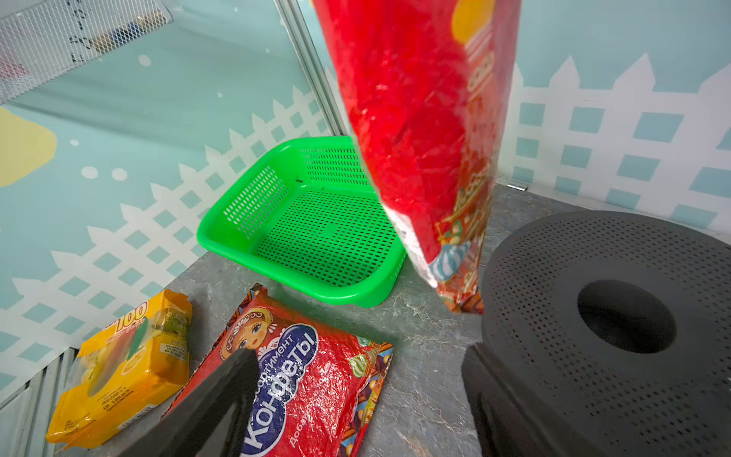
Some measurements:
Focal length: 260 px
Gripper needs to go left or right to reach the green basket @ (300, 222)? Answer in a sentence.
To grasp the green basket @ (300, 222), the jaws have to slide left.
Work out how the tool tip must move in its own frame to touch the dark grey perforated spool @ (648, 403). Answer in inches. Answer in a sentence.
In the tool frame, the offset from the fingertips to the dark grey perforated spool @ (648, 403) is 7 inches right, 3 inches down and 1 inch forward.
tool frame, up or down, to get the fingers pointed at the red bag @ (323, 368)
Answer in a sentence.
In the end effector's frame, pointing straight at the red bag @ (323, 368) requires the gripper to move down.
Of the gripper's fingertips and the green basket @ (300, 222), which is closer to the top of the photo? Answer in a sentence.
The green basket @ (300, 222) is nearer the top of the photo than the gripper's fingertips.
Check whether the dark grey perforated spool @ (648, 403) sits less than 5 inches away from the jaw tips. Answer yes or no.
no
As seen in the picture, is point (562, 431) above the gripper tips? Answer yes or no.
No.
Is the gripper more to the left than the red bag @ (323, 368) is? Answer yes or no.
no
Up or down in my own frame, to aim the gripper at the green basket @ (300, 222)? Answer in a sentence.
In the gripper frame, pointing straight at the green basket @ (300, 222) requires the gripper to move down.
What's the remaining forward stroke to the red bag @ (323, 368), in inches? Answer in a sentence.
For the fingertips to be even with the red bag @ (323, 368), the arm must advance 5 inches.
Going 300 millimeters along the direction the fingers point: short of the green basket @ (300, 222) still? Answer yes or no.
yes
